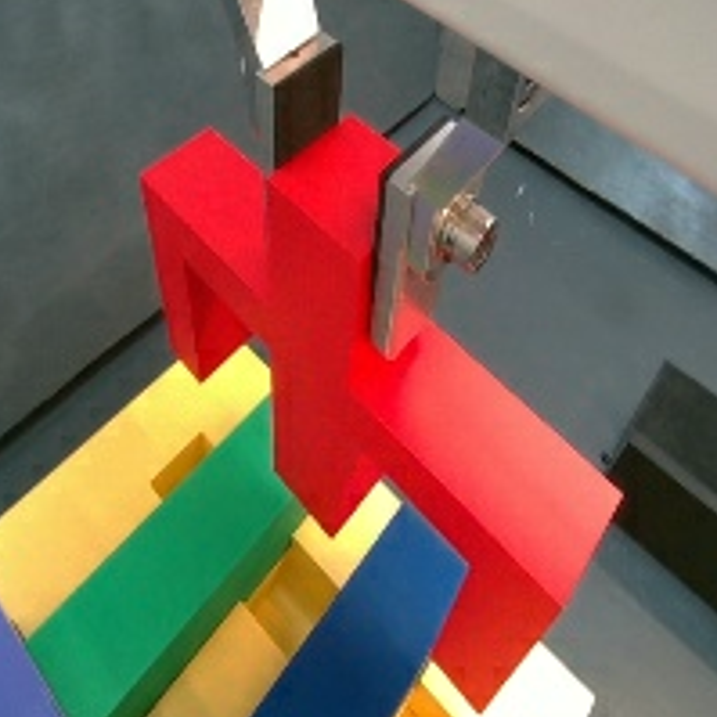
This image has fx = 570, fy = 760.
The z-distance from the camera to the surface at 37,542 is 23.6 centimetres.
The straight-line distance between the surface at 135,127 and the surface at 199,102 is 5.4 centimetres.
The z-distance from the camera to the surface at 261,383 is 30.0 centimetres.
The picture puts the surface at 117,711 at a depth of 18.7 centimetres.
The surface at 135,127 lies at roughly 37.0 centimetres from the camera.
Out of the surface at 412,95 and the surface at 336,700, the one further from the camera is the surface at 412,95.
A straight line from the surface at 37,542 to the surface at 117,711 would be 8.2 centimetres long.
From the viewpoint of this photo, the surface at 199,102 is 40.4 centimetres away.
